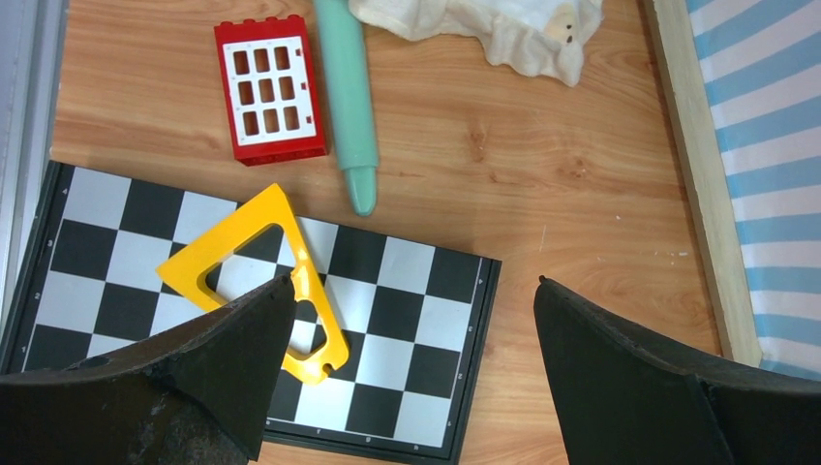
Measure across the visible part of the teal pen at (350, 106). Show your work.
Actual size ≈ 3.0 cm
Opposite edges: (330, 109), (370, 104)
Size in pixels = √((370 - 330)² + (109 - 104)²) = 40 px
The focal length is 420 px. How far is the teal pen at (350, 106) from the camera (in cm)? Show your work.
Depth = focal length · actual size / size in pixels = 420 · 3.0 / 40 = 31.5 cm
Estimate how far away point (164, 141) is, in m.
0.317
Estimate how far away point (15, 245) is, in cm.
33.4
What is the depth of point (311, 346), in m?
0.291
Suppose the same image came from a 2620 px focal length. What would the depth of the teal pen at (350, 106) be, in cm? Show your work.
Depth = focal length · actual size / size in pixels = 2620 · 3.0 / 40 = 196.5 cm
